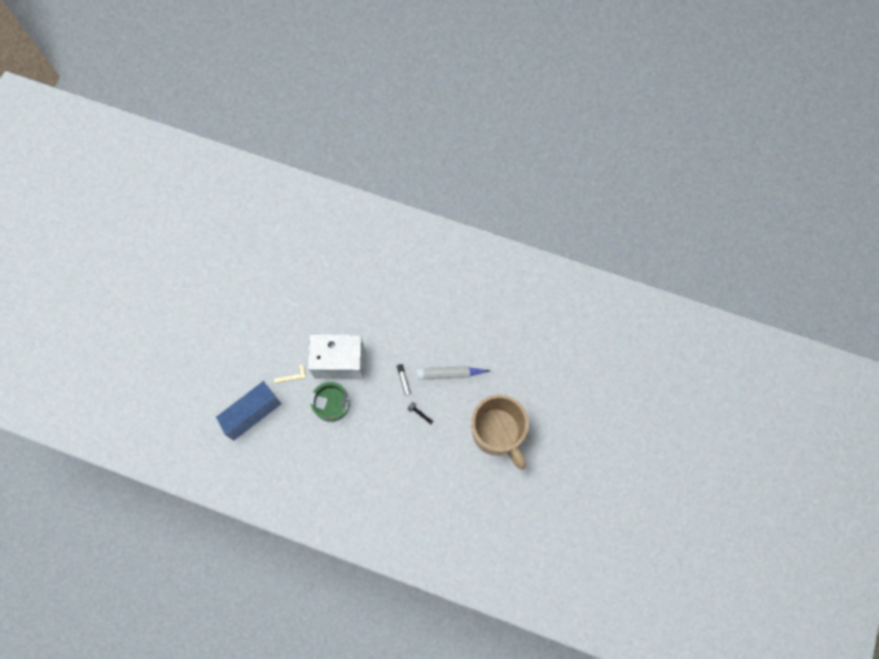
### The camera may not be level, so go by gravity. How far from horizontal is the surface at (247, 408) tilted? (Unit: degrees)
46

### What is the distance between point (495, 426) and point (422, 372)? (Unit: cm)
12.2

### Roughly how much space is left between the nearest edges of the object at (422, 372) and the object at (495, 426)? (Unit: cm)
4.7

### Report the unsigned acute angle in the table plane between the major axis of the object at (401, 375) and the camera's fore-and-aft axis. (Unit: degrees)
17

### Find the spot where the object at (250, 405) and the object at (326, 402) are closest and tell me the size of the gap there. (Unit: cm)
4.1

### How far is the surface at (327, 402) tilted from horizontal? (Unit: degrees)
0

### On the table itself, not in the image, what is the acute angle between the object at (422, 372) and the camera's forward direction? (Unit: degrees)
87

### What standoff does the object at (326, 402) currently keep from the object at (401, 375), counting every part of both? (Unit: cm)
7.3

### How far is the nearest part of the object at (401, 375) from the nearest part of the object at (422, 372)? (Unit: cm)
1.2

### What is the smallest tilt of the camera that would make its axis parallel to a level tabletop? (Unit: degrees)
73

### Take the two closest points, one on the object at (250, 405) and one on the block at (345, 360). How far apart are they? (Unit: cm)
5.5

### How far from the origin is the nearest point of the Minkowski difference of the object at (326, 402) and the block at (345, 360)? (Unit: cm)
0.8

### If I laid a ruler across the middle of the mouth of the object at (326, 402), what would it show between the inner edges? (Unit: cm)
4.3

